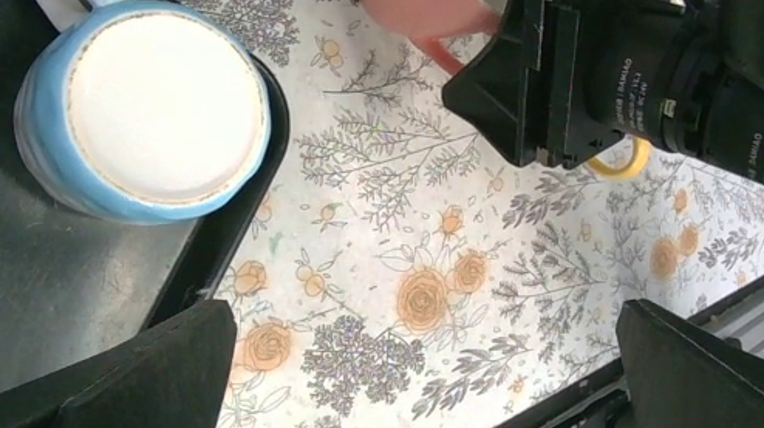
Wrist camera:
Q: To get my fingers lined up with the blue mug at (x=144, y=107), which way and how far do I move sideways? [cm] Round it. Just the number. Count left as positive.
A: +10
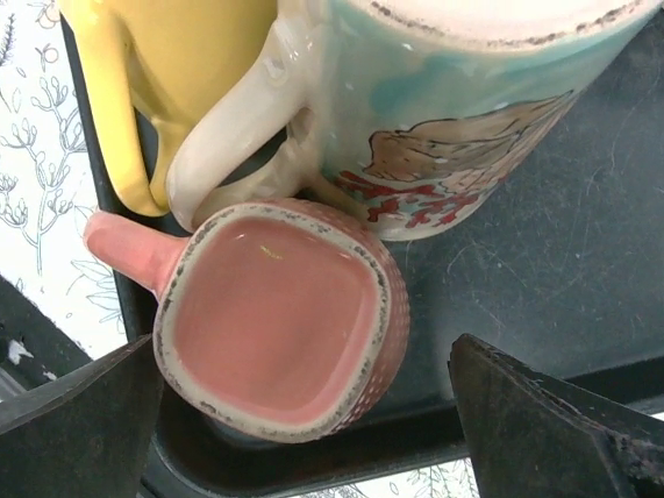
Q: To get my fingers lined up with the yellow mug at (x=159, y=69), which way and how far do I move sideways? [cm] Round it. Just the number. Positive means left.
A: +4
